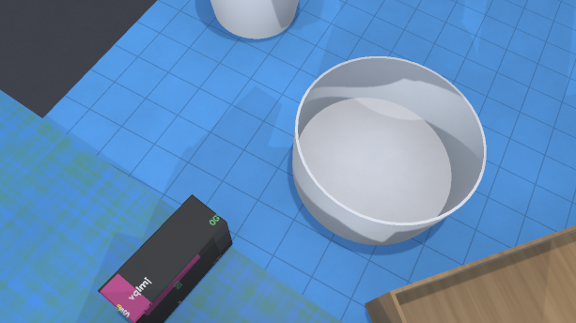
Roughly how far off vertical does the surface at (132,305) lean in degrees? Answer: 90 degrees.
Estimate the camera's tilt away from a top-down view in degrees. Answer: 27 degrees.
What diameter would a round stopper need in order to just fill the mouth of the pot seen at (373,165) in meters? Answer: 0.106 metres.
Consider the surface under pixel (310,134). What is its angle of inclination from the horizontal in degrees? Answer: 0 degrees.
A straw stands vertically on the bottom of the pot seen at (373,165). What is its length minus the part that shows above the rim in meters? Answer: 0.038 metres.
